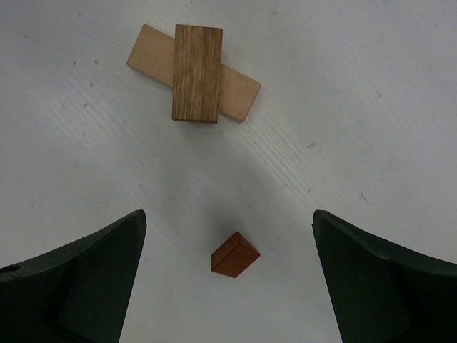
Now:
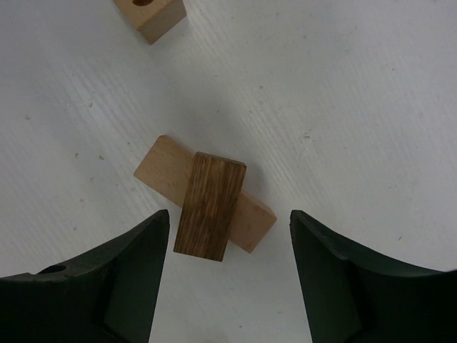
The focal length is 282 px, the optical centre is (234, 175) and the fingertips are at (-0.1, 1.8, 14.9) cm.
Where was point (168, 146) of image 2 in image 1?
[152, 31]
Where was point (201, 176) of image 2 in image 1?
[184, 43]
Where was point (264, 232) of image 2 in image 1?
[251, 99]
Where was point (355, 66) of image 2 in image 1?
out of view
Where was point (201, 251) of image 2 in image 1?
[197, 114]
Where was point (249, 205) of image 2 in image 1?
[233, 74]
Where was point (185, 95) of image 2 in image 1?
out of view
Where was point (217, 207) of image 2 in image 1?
[203, 70]
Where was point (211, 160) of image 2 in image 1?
[190, 27]
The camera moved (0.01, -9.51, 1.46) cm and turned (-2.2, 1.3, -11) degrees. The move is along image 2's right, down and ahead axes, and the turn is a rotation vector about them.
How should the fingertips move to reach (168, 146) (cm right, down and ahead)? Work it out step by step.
In image 1: (152, 31)
Lens distortion: small
Without the rotation = (152, 31) rotated by (2.2, -1.3, 11) degrees = (174, 2)
Shift in y = 2 − 146 = -144 px
Pixels from centre = 2 − 175 = -173 px
Depth = (focal length × move down − pixels from centre × move ahead) ÷ shift = (282 × (-9.51) − (-173) × 1.46) ÷ (-144) = (-2681.82 − (-252.58)) ÷ (-144) = -2429.24 ÷ (-144) = 16.9 cm
Right of the camera = (x − centre x) × depth ÷ focal length = (168 − 234) × 16.9 ÷ 282 = -4.0 cm
Down from the camera = (y − centre y) × depth ÷ focal length = (146 − 175) × 16.9 ÷ 282 = -1.7 cm
From the fingertips = (right, down, depth) − fingertips = (-4.0, -1.7, 16.9) − (-0.1, 1.8, 14.9) = (-3.9, -3.5, 2.0) cm
Between the fingers? no
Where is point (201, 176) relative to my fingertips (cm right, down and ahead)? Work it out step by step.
In image 1: (184, 43)
Lens distortion: small
Without the rotation = (184, 43) rotated by (2.2, -1.3, 11) degrees = (204, 21)
Shift in y = 21 − 176 = -155 px
Pixels from centre = 21 − 175 = -154 px
Depth = (focal length × move down − pixels from centre × move ahead) ÷ shift = (282 × (-9.51) − (-154) × 1.46) ÷ (-155) = (-2681.82 − (-224.84)) ÷ (-155) = -2456.98 ÷ (-155) = 15.9 cm
Right of the camera = (x − centre x) × depth ÷ focal length = (201 − 234) × 15.9 ÷ 282 = -1.9 cm
Down from the camera = (y − centre y) × depth ÷ focal length = (176 − 175) × 15.9 ÷ 282 = 0.1 cm
From the fingertips = (right, down, depth) − fingertips = (-1.9, 0.1, 15.9) − (-0.1, 1.8, 14.9) = (-1.8, -1.7, 1.0) cm
Between the fingers? no
